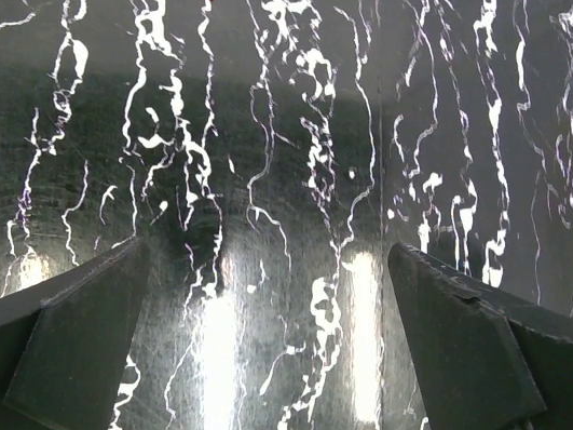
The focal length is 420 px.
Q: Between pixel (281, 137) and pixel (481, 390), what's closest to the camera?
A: pixel (481, 390)
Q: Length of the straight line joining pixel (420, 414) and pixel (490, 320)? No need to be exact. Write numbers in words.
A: four centimetres
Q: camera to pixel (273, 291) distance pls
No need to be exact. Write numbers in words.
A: thirty-three centimetres
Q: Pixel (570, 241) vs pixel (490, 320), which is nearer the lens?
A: pixel (490, 320)
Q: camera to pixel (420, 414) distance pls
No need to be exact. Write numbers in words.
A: twelve centimetres
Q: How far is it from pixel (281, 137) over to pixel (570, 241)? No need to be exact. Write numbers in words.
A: thirty-two centimetres
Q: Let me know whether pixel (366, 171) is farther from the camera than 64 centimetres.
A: no
